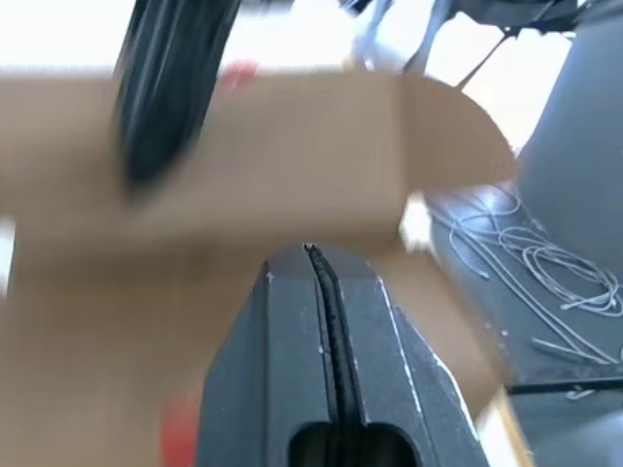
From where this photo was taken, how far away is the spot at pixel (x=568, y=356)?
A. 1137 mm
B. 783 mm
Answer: A. 1137 mm
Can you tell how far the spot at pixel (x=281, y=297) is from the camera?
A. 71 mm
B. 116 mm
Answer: A. 71 mm
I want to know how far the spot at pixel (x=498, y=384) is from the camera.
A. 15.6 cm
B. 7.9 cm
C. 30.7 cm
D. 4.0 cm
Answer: A. 15.6 cm
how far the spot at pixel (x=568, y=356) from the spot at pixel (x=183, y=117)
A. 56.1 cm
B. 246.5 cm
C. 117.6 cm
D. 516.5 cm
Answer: C. 117.6 cm
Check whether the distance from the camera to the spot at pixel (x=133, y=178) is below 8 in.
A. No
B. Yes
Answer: B. Yes
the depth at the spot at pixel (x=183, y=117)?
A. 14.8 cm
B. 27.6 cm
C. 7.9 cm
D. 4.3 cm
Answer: A. 14.8 cm
